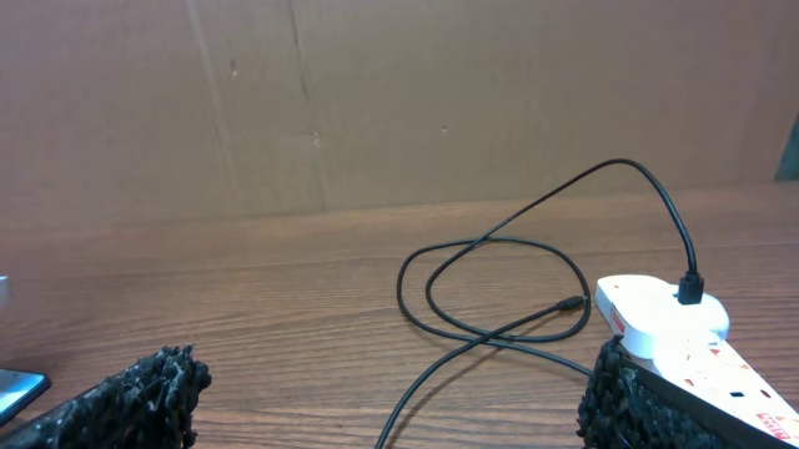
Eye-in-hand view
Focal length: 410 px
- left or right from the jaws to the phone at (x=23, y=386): Left.
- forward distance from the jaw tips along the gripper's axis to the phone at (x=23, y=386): 0.19 m.
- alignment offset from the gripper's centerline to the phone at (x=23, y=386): Left by 0.33 m / down by 0.21 m.
